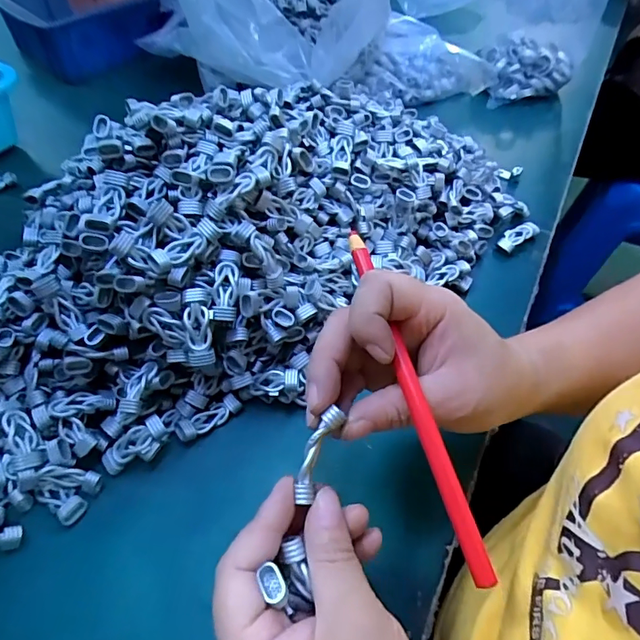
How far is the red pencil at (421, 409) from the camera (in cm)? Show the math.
Opposite edges: (352, 231), (489, 589)
Actual size across the line of sight ~ 17.4 cm
Size in pixels = sqrt((489 - 352)**2 + (589 - 231)**2) = 383 px
Focal length ~ 470 px
Depth = focal length * actual size / size in pixels = 470 * 17.4 / 383 = 21.4 cm
